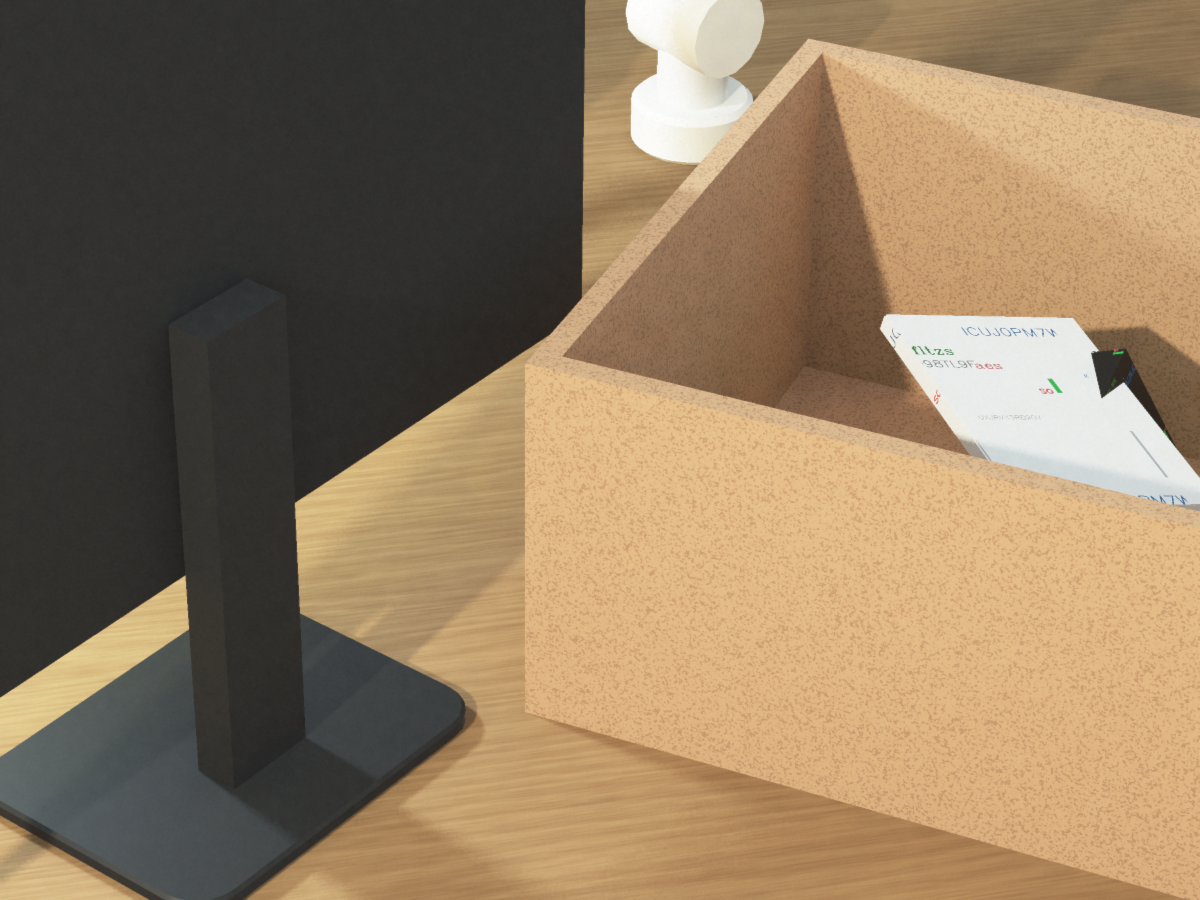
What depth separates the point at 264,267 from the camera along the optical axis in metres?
1.629

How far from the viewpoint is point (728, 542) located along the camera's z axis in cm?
167.6

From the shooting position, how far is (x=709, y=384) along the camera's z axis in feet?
6.268

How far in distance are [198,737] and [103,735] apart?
0.215 feet

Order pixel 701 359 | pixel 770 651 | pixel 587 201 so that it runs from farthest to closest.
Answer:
pixel 587 201
pixel 701 359
pixel 770 651

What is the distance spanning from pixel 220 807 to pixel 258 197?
321 millimetres

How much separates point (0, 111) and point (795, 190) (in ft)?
2.145

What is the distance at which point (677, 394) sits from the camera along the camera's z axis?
1.648 m

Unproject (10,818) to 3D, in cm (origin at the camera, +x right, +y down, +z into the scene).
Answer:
(-30.1, 18.8, 170.6)

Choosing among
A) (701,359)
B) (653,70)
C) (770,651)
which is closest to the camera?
(770,651)

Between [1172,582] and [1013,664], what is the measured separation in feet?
0.334

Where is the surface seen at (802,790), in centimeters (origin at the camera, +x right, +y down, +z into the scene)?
(10.5, 17.7, 173.9)

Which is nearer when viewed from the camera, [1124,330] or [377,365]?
[377,365]

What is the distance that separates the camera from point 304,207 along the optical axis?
1639mm

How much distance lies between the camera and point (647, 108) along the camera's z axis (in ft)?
7.542

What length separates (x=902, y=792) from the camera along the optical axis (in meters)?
1.712

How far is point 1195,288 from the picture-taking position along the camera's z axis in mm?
1940

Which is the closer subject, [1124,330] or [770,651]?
[770,651]

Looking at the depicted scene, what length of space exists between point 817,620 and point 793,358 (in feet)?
1.320

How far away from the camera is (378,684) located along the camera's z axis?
179.4 centimetres

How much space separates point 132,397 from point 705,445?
0.927 feet

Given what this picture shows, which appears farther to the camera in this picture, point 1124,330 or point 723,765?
point 1124,330

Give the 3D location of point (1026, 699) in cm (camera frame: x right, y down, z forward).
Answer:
(21.0, 12.3, 164.9)
